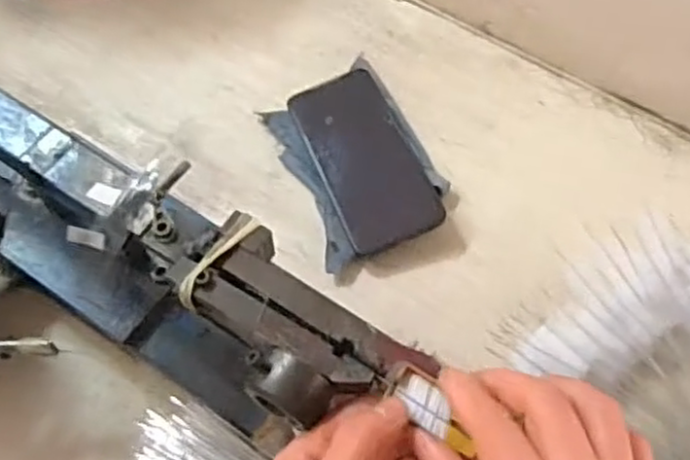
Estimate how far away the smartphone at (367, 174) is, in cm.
57.3
